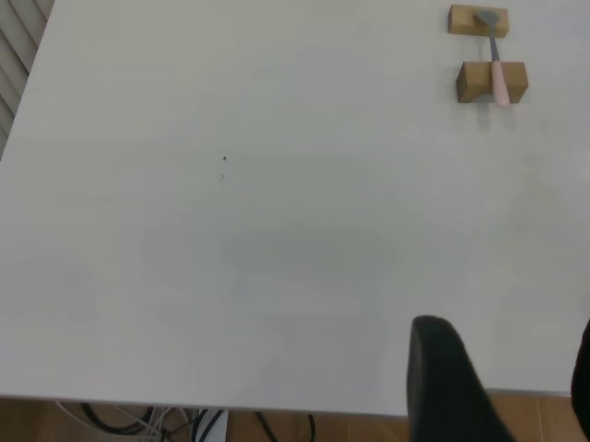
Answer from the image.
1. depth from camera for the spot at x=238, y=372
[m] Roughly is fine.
0.46 m
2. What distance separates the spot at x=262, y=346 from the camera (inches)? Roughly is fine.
18 in
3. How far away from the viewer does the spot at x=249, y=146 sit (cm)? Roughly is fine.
55 cm
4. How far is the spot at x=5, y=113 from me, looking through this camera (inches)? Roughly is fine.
29 in
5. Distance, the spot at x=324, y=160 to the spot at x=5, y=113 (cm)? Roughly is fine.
44 cm
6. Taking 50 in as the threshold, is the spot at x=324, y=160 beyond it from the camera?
no
